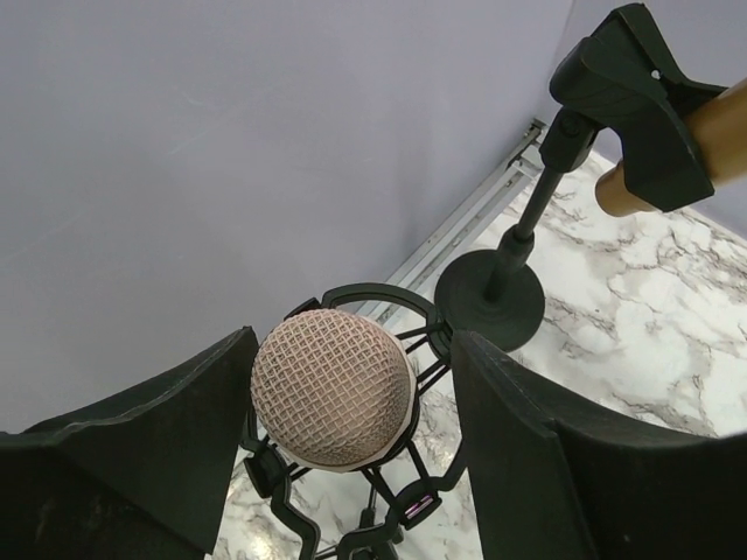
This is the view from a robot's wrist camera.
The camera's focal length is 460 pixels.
Report the vector from the camera to the mic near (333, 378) as three numbers in cm, with axes x right, y down, z forward. Answer: (-1.2, 2.5, 12.2)
The camera defines the axes x right, y down, z forward. What's the position of the gold microphone relative to it in cm? Answer: (12.4, -5.8, 16.4)
